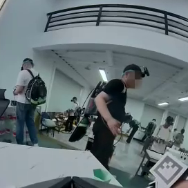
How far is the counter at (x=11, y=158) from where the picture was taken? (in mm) 293 millimeters.
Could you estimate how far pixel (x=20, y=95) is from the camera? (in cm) 146.2 centimeters.
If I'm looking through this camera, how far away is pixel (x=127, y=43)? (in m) 2.078 meters.
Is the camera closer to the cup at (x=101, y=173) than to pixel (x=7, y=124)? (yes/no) Yes.
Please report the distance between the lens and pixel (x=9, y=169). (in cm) 23.2 centimeters.
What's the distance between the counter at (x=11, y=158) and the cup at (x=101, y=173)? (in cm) 38.9 centimeters.
